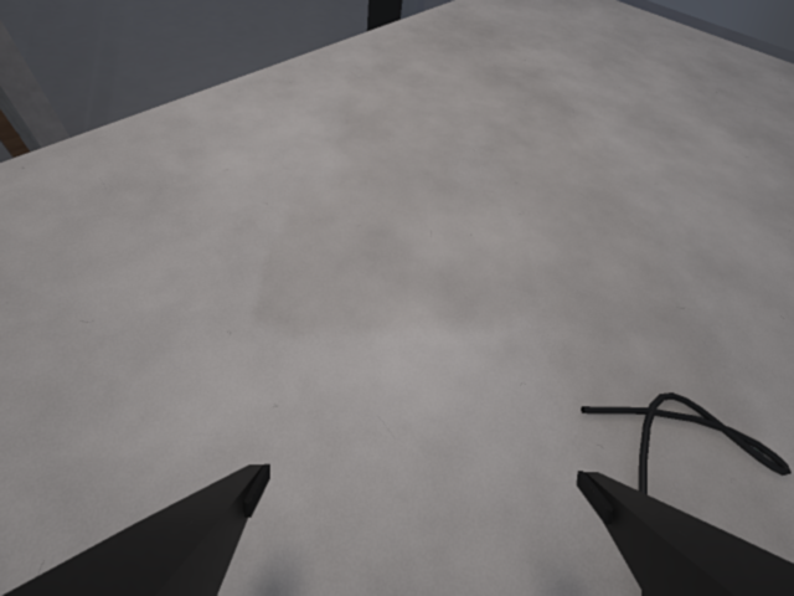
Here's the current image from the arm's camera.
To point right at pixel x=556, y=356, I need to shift 6.8 centimeters to the right and 0.4 centimeters up.
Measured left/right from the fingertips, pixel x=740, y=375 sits 15.7 centimeters to the right.
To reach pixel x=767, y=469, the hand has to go right.
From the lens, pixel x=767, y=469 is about 16.4 centimeters away.
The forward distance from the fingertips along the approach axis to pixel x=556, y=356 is 8.4 centimeters.
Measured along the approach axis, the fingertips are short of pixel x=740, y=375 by 8.7 centimeters.
